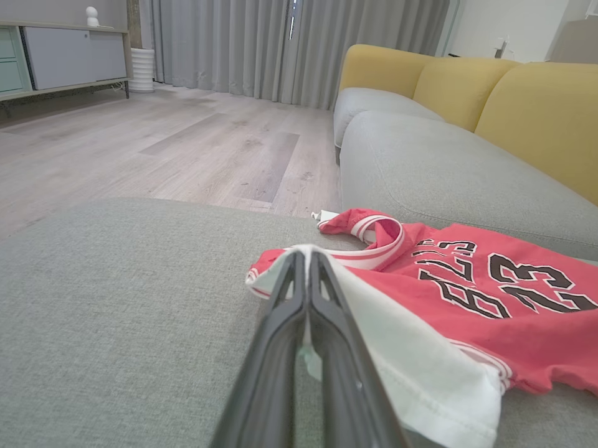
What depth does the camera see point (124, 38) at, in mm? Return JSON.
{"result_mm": 2352}

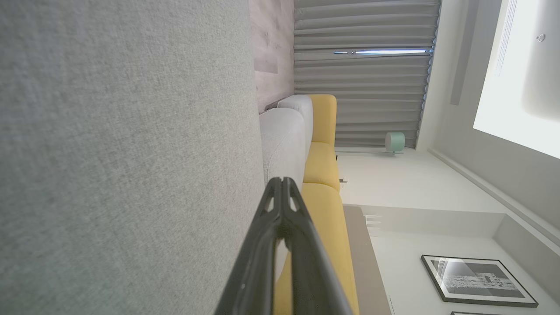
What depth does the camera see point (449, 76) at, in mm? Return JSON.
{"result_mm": 3015}

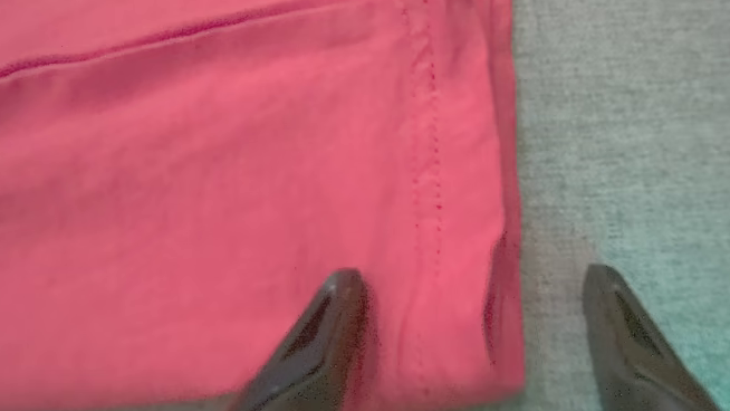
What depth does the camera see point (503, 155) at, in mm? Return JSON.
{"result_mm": 107}

